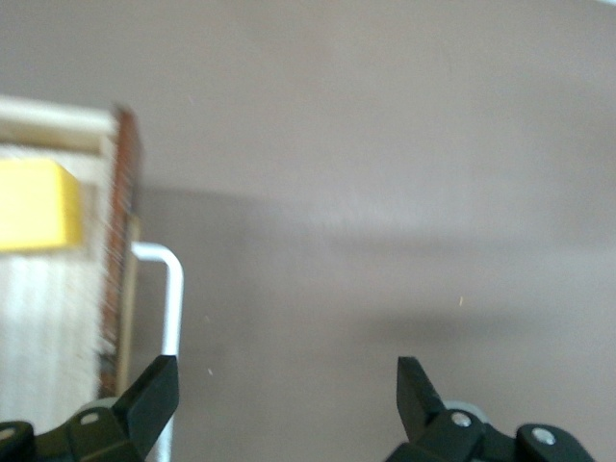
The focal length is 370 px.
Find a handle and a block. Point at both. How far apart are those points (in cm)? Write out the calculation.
Handle: pixel (171, 288), depth ≈ 38.6 cm
Block: pixel (35, 205), depth ≈ 26.3 cm
Difference across the image ≈ 9.2 cm
Depth difference = 38.6 - 26.3 = 12.3 cm
Distance = sqrt(difference across the image^2 + depth difference^2) = sqrt(9.2^2 + 12.3^2) = 15.4 cm
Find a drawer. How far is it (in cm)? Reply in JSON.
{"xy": [48, 318], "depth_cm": 30.0}
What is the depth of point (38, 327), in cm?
29.7
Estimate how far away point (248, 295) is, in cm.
40.6
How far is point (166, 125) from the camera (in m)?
0.40
